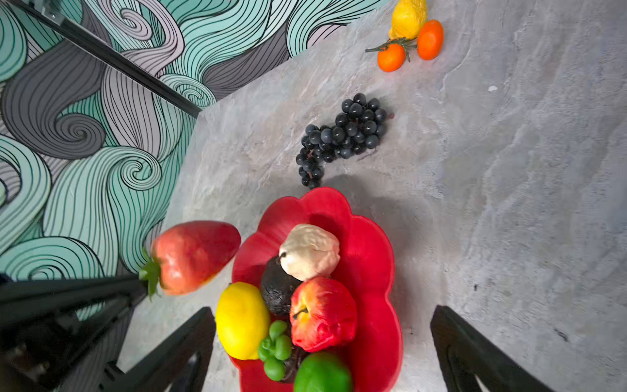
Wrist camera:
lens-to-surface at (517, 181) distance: 22 centimeters
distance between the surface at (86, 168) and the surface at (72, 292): 61 centimeters
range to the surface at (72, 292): 15 centimeters
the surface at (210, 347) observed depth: 10 centimeters
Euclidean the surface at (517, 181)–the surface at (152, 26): 79 centimeters
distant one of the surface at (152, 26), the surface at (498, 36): The surface at (152, 26)
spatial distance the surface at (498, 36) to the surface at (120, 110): 88 centimeters
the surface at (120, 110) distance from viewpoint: 63 centimeters
